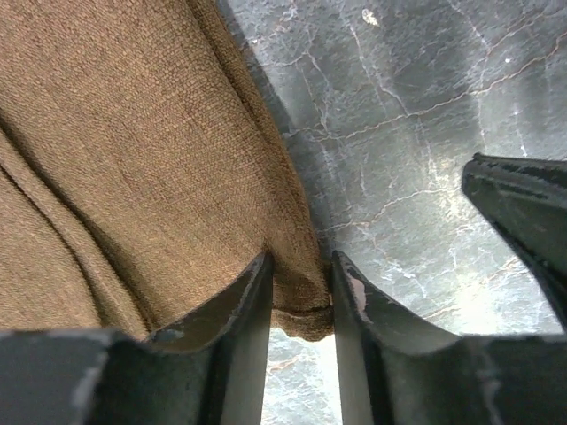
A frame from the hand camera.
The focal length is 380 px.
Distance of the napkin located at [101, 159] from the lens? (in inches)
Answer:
Somewhere near 5.5 in.
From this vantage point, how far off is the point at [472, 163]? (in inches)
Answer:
Maybe 3.5 in.
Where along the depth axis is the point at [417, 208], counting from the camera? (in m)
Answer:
Around 0.141 m.
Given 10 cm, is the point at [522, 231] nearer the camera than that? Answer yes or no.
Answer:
yes
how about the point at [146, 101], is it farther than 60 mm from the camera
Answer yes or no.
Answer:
yes
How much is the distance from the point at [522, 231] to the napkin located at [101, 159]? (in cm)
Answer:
Around 13.2 cm.
